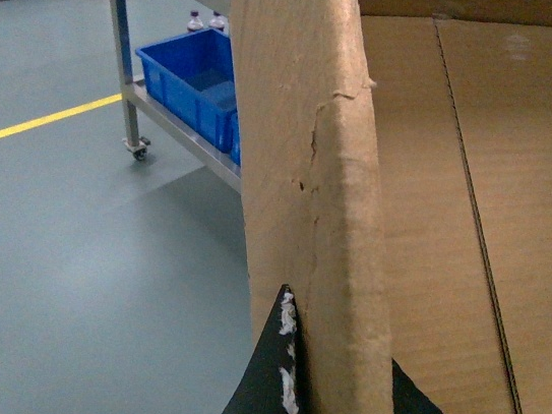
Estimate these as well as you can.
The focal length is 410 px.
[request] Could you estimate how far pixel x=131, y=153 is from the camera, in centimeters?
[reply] ~184.4 centimeters.
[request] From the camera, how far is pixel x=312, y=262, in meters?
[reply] ~0.076 meters.
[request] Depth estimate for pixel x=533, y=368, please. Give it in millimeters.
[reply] ~251 millimeters.
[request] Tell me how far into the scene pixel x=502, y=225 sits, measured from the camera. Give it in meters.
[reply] ~0.273 meters.
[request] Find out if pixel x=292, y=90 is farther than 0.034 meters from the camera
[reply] Yep.
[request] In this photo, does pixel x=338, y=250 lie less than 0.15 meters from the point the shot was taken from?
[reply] Yep.
